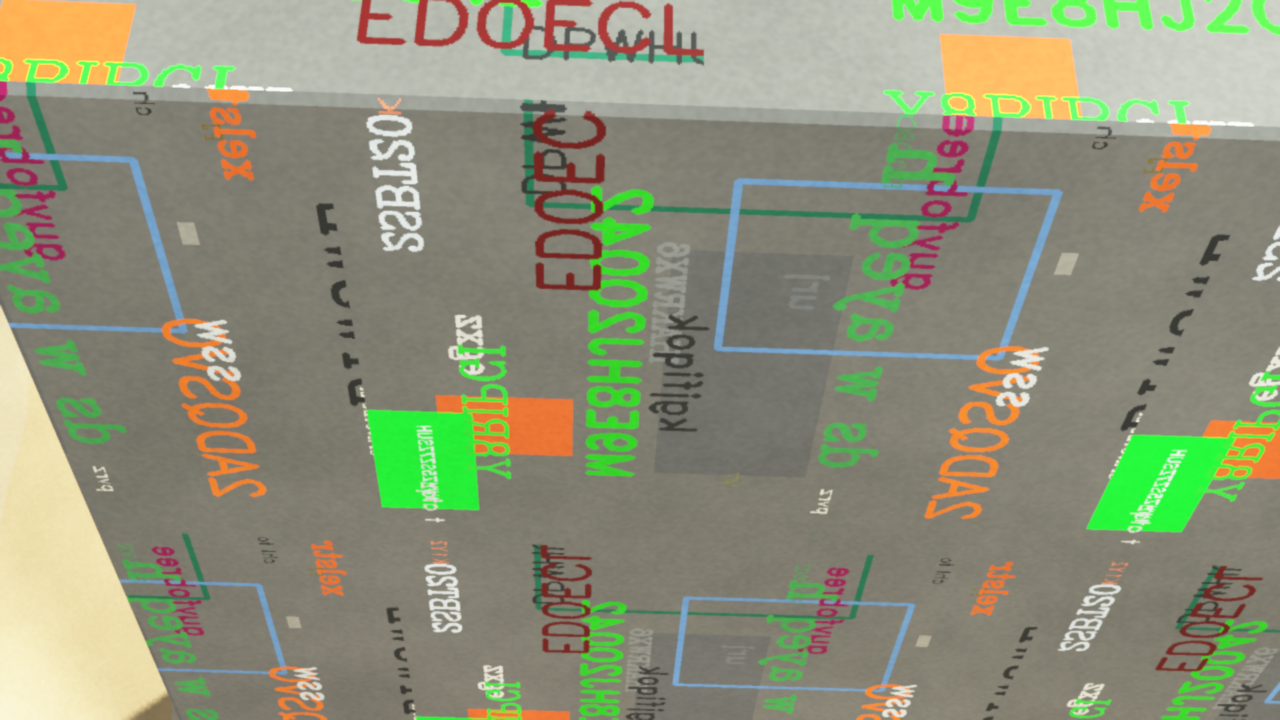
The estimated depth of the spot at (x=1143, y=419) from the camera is 18.6 centimeters.
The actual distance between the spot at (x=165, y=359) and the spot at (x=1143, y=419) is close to 9.7 centimeters.
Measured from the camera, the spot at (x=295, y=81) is 14.9 centimeters away.
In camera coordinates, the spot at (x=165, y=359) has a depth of 17.9 centimeters.
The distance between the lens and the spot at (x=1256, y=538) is 20.6 centimeters.
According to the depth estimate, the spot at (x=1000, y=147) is 15.1 centimeters from the camera.
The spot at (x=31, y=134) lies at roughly 15.2 centimeters from the camera.
